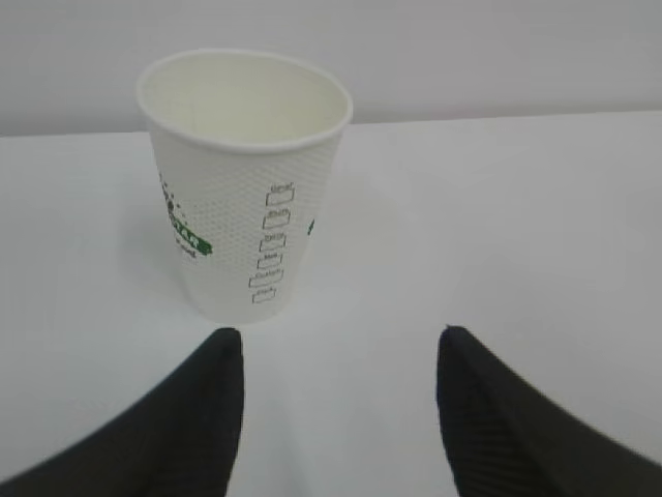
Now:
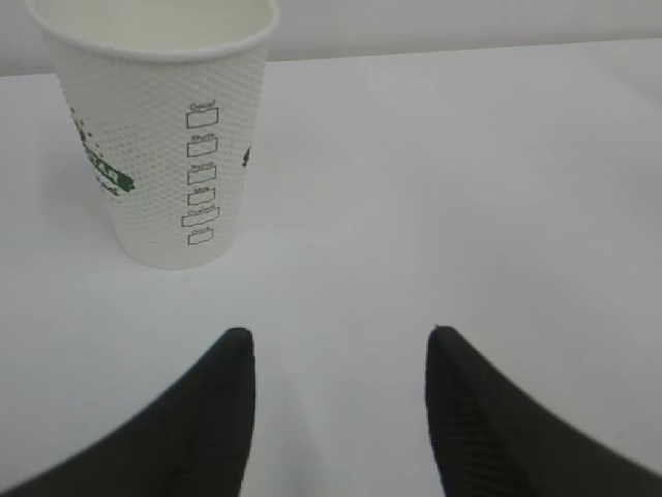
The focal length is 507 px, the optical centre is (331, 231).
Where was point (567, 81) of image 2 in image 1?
[616, 148]
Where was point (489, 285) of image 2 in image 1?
[537, 357]
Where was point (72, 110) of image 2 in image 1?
[165, 184]
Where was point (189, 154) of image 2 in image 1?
[264, 226]
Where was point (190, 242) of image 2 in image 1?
[254, 301]
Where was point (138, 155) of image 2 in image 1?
[219, 226]
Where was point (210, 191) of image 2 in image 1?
[278, 257]
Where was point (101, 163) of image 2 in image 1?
[185, 229]
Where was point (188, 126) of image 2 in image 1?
[267, 204]
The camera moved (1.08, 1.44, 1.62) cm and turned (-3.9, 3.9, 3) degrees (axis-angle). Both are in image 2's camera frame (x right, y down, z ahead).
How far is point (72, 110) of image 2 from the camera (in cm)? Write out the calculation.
In image 1: (165, 184)
Lens distortion: small
Without the rotation = (165, 184) rotated by (3.9, -3.9, -3) degrees = (121, 157)
Shift in x = 121 - 72 = 49 px
Pixels from centre = 121 - 331 = -210 px
Depth = (focal length × move right - pixels from centre × move ahead) / shift = (507 × 1.08 - (-210) × 1.62) / 49 = (547.56 - (-340.2)) / 49 = 887.76 / 49 = 18.1 cm
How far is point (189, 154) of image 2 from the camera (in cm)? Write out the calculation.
In image 1: (264, 226)
Lens distortion: small
Without the rotation = (264, 226) rotated by (3.9, -3.9, -3) degrees = (227, 196)
Shift in y = 196 - 154 = 42 px
Pixels from centre = 196 - 231 = -35 px
Depth = (focal length × move down - pixels from centre × move ahead) / shift = (507 × 1.44 - (-35) × 1.62) / 42 = (730.08 - (-56.7)) / 42 = 786.78 / 42 = 18.7 cm
